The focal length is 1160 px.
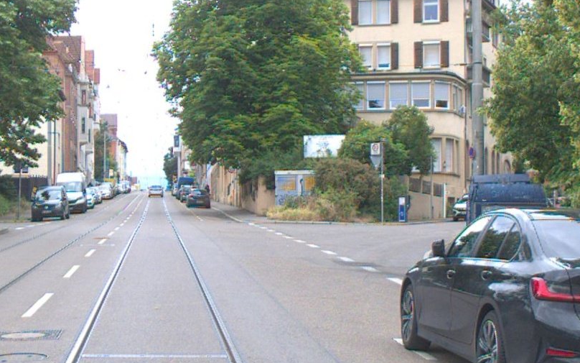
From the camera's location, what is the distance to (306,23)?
73.7 m

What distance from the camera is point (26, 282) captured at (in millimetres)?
18612

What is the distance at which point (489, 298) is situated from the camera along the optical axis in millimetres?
9247

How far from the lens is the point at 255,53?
72.7 m

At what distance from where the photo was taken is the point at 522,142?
104 ft

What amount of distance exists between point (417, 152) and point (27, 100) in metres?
24.9

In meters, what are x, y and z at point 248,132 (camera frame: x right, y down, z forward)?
(-2.59, -2.84, 70.46)

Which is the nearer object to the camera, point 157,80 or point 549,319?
point 549,319

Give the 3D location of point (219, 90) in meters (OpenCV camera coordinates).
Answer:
(-4.35, -5.33, 71.13)

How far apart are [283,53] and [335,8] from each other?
638 centimetres

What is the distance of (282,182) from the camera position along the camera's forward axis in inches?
2593

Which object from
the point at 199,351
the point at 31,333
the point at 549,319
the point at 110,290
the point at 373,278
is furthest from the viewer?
the point at 373,278

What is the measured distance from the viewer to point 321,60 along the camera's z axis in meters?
71.1

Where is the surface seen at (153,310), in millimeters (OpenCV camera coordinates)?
(-1681, 1515, 14251)

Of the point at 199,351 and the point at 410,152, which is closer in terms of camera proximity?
the point at 199,351

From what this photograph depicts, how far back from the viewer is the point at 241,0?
74.3m

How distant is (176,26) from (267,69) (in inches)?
279

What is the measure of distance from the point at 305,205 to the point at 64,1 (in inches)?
638

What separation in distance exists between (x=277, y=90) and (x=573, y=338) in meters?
62.9

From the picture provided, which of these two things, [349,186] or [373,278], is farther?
[349,186]

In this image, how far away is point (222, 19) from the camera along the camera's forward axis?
73149mm

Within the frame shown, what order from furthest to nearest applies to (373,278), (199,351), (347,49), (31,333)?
1. (347,49)
2. (373,278)
3. (31,333)
4. (199,351)

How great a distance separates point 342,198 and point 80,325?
160 feet
